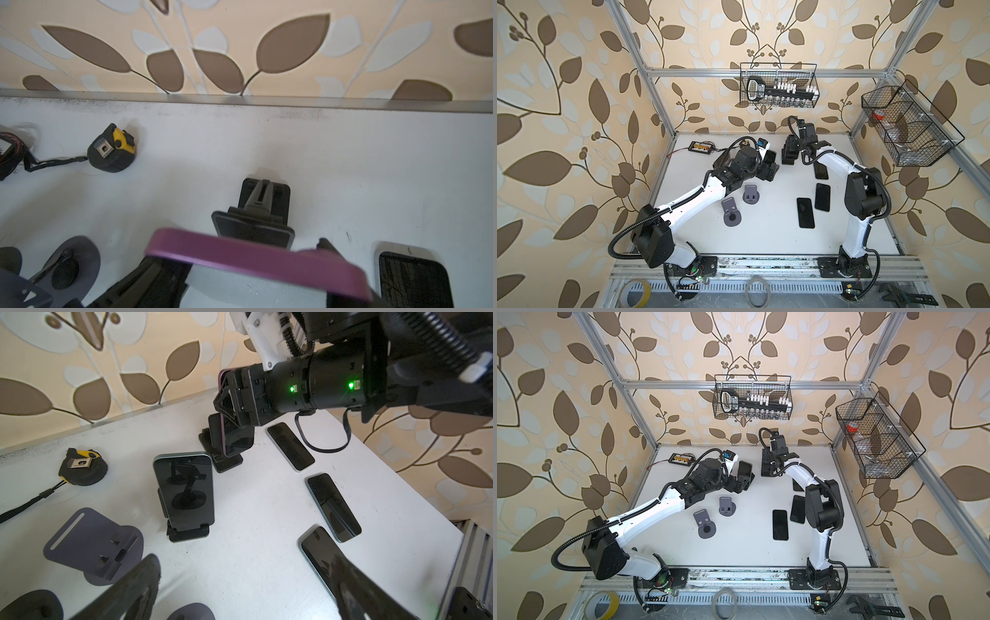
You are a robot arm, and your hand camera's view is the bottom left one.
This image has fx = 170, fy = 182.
Straight-line distance, point 366,401 to the tape measure at 82,469 (mm)?
about 438 mm
Straight-line distance, point 227,547 to the table at 266,514 (mm)?
about 99 mm
Straight-line distance, point 110,384 to point 310,345 (mm)?
about 430 mm
Straight-line distance, point 229,586 to point 86,447 (mm)?
about 395 mm
What's the depth of point 366,401 in this frame (mm)?
about 152 mm
How far does the tape measure at 82,469 lie from the point of view of this shot (mm)?
about 311 mm
